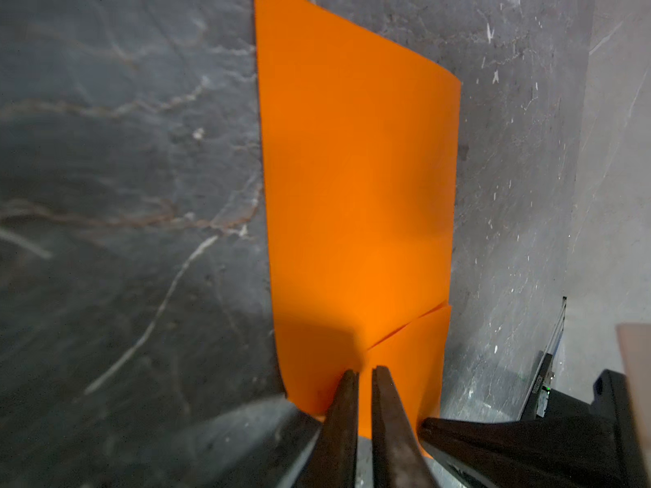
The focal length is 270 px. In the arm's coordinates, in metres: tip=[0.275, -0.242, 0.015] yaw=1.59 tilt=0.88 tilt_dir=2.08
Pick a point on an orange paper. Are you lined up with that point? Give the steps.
Orange paper: pixel (359, 104)
Where the gripper would land if lowered straight down: (353, 383)
Gap right in the image: about 0.001 m
Gap up in the image: about 0.089 m
Image right, in the arm's axes = (cos(yaw), sin(yaw)) = (cos(1.59), sin(1.59)) = (-0.019, 1.000)
Image up, in the arm's axes = (-sin(yaw), cos(yaw)) = (-1.000, -0.019)
Move = gap right * image right + gap up * image up = 0.001 * (-0.019, 1.000) + 0.089 * (-1.000, -0.019) = (-0.089, -0.001) m
Goal = tip + move = (0.275, -0.242) + (-0.089, -0.001) = (0.186, -0.243) m
Length of the move = sqrt((-0.089)^2 + (-0.001)^2) = 0.089 m
Lined up (within 0.02 m)? 0.089 >= 0.02, so no
